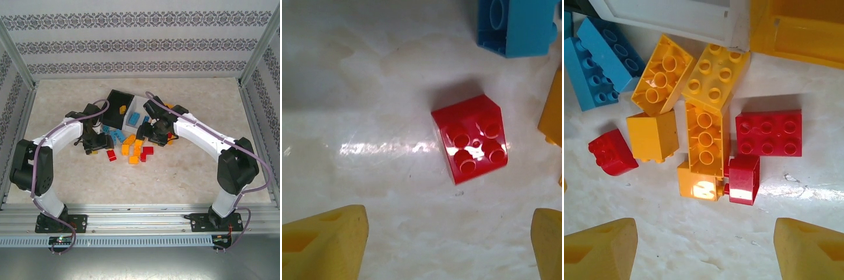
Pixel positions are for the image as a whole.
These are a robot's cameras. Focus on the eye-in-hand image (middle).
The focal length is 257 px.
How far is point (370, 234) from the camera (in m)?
0.162
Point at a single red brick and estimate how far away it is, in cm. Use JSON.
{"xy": [471, 139], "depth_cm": 12.6}
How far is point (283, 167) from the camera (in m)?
0.128
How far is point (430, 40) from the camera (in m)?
0.120
